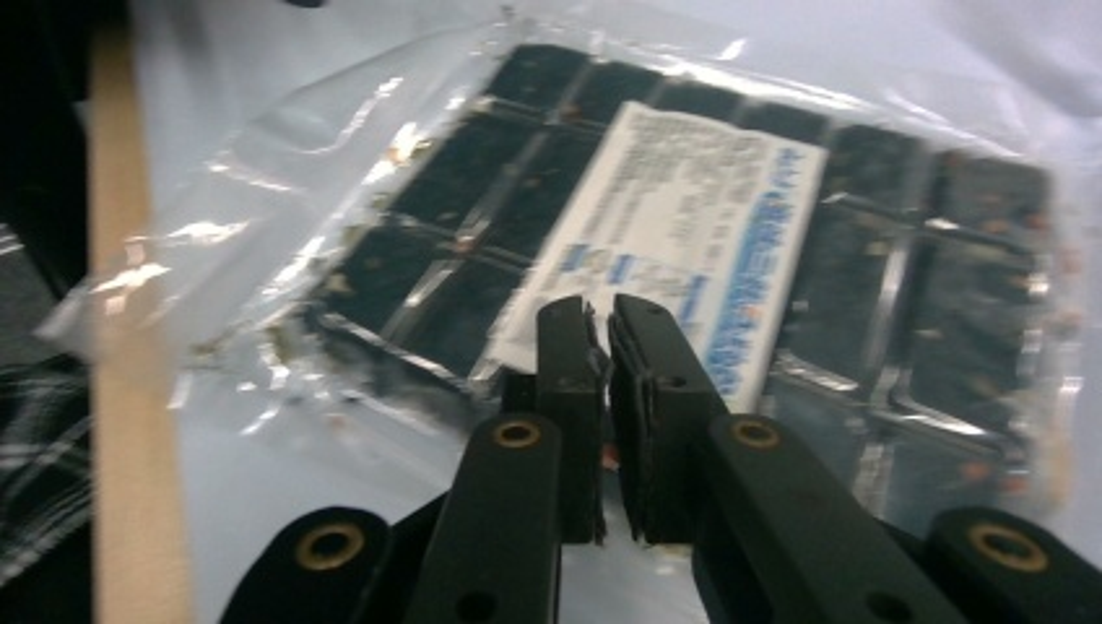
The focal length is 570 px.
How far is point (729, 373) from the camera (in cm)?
12.7
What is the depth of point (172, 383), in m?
0.159
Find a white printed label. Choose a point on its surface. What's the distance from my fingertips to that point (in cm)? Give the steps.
Where the fingertips would meet: pixel (594, 344), depth ≈ 11.2 cm
White printed label: pixel (677, 248), depth ≈ 14.5 cm
Forward = object depth − fingertip depth = 14.5 − 11.2 = 3.3 cm
Right of the fingertips ≈ 2.4 cm
Down from the fingertips ≈ -2.3 cm
Distance = √(forward² + right² + down²) = √(3.3² + 2.4² + (-2.3)²) = 4.7 cm
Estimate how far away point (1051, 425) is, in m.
0.136
